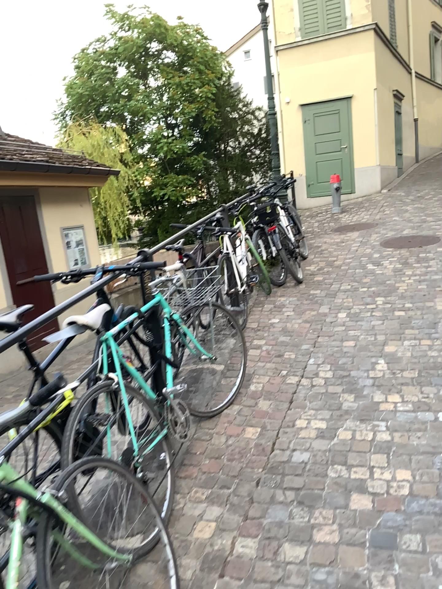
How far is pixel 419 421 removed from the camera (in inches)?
102

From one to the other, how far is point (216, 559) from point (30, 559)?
2.22 feet

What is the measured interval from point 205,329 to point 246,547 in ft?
4.71

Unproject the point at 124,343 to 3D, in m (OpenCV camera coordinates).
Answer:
(-0.46, 0.24, 2.31)

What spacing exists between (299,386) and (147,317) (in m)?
1.15

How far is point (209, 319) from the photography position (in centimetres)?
303

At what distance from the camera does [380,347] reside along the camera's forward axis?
355 centimetres

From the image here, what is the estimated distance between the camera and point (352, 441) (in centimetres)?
248

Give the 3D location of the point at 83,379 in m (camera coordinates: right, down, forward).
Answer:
(-0.55, 0.34, 1.95)

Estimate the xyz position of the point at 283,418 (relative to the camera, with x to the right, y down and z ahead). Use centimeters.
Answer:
(35, 71, 279)

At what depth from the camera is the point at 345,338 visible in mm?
3789

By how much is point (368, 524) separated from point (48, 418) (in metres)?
1.30

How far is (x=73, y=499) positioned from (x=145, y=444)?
45 centimetres

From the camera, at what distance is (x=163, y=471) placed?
2.34 metres

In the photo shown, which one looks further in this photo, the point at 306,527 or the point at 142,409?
the point at 142,409

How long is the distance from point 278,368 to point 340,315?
110 cm

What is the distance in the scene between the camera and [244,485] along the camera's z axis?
2.28 m

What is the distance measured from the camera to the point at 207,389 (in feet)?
10.4

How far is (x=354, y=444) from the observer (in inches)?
96.7
